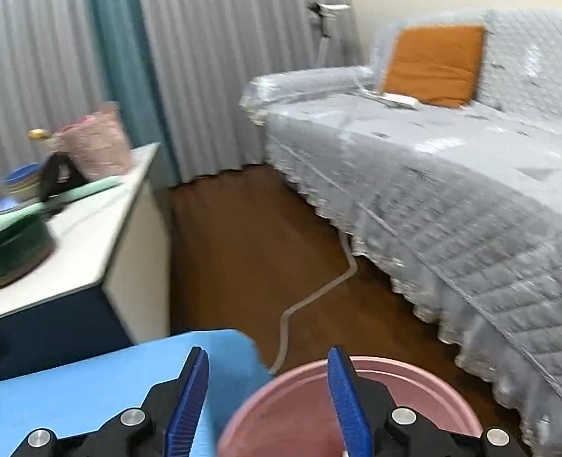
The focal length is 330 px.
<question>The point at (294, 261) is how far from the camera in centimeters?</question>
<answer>106.6</answer>
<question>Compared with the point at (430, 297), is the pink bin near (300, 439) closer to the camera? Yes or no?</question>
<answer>Yes.</answer>
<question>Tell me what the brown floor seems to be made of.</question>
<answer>wood or wood-look material</answer>
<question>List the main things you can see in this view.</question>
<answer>A covered sofa, an orange cushion, grey and teal curtains, a white-topped cabinet, a white cable and a round pink container are in view.</answer>
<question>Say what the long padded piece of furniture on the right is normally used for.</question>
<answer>sitting or lounging</answer>
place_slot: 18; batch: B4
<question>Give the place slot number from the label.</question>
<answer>18</answer>
